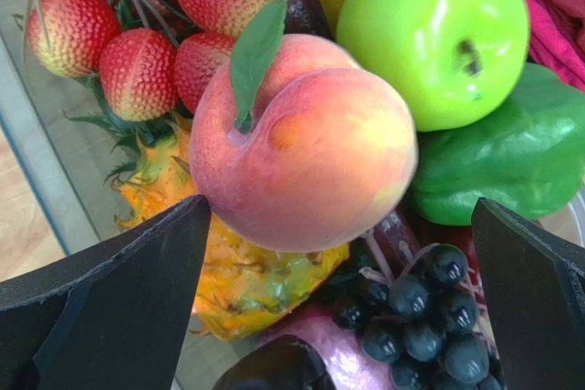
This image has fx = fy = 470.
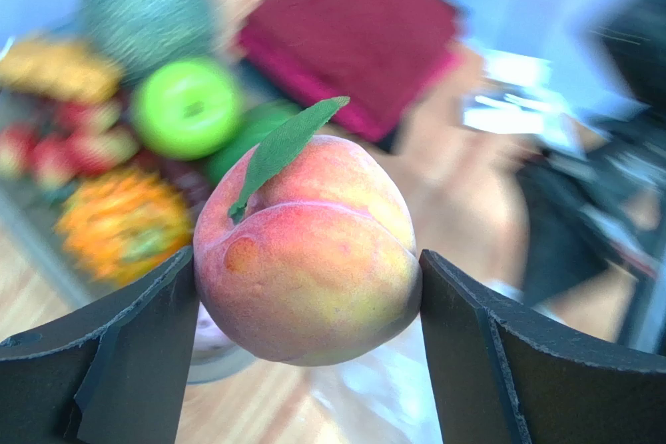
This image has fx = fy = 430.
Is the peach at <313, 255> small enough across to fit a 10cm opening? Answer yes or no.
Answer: yes
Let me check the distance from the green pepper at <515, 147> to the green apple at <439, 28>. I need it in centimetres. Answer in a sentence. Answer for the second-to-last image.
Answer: The direct distance between the green pepper at <515, 147> and the green apple at <439, 28> works out to 6.9cm.
